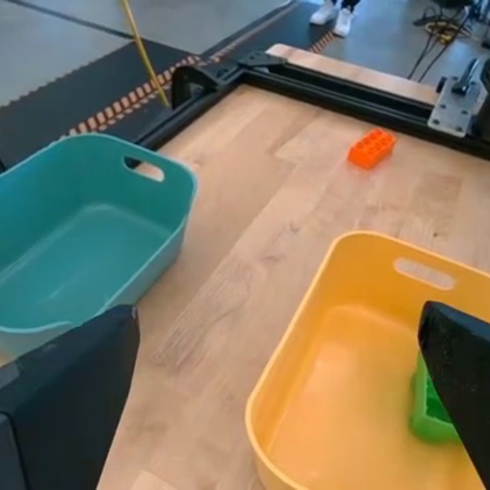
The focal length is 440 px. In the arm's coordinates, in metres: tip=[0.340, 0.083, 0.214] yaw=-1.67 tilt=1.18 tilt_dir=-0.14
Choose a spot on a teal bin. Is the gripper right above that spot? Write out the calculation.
Teal bin: pixel (55, 245)
Going straight down, the gripper lands: below the image
Gap right in the image ~ -0.167 m
Gap up in the image ~ 0.239 m
Image right, in the arm's axes = (cos(yaw), sin(yaw)) = (cos(-1.67), sin(-1.67)) = (-0.099, -0.995)
Image up, in the arm's axes = (-sin(yaw), cos(yaw)) = (0.995, -0.099)
Move = gap right * image right + gap up * image up = -0.167 * (-0.099, -0.995) + 0.239 * (0.995, -0.099) = (0.254, 0.143) m
Goal = tip + move = (0.340, 0.083) + (0.254, 0.143) = (0.594, 0.226) m
Distance to move = sqrt(0.254**2 + 0.143**2) = 0.291 m
Lined up (within 0.02 m)? 0.291 >= 0.02, so no
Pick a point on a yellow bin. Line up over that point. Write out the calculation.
Yellow bin: pixel (334, 443)
Going straight down, the gripper lands: below the image
Gap right in the image ~ 0.075 m
Gap up in the image ~ 0.066 m
Image right, in the arm's axes = (cos(yaw), sin(yaw)) = (cos(-1.67), sin(-1.67)) = (-0.099, -0.995)
Image up, in the arm's axes = (-sin(yaw), cos(yaw)) = (0.995, -0.099)
Move = gap right * image right + gap up * image up = 0.075 * (-0.099, -0.995) + 0.066 * (0.995, -0.099) = (0.058, -0.081) m
Goal = tip + move = (0.340, 0.083) + (0.058, -0.081) = (0.398, 0.002) m
Distance to move = sqrt(0.058**2 + (-0.081)**2) = 0.100 m
Lined up already (within 0.02 m)? 0.100 >= 0.02, so no
